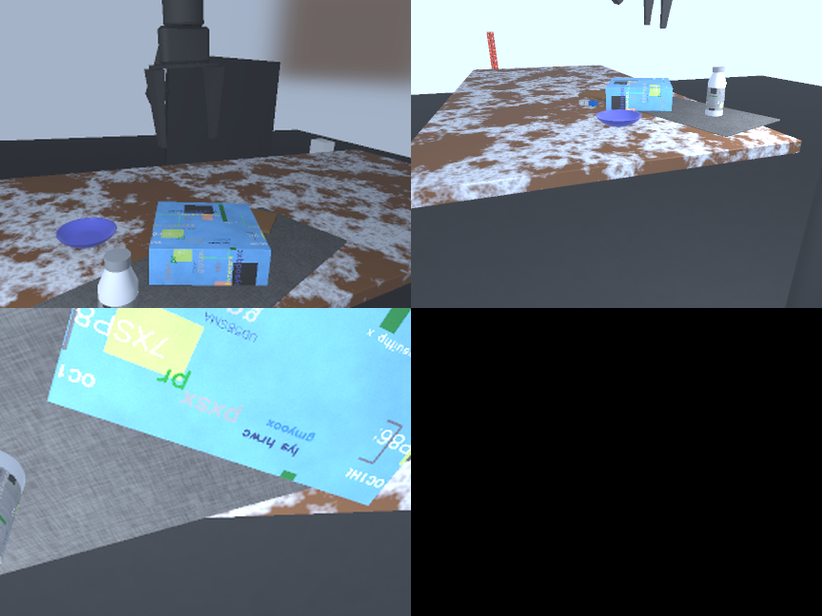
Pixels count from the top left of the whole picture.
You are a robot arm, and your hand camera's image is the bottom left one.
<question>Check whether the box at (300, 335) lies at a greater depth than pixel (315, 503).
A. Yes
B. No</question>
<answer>B</answer>
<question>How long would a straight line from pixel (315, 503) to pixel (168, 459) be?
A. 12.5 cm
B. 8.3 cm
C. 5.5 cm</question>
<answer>A</answer>
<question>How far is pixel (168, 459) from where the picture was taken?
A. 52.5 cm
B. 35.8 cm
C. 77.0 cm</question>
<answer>B</answer>
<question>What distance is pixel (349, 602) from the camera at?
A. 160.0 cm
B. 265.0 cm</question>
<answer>A</answer>
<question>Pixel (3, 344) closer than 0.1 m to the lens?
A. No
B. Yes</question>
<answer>A</answer>
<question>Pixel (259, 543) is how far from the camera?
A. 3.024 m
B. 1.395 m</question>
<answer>B</answer>
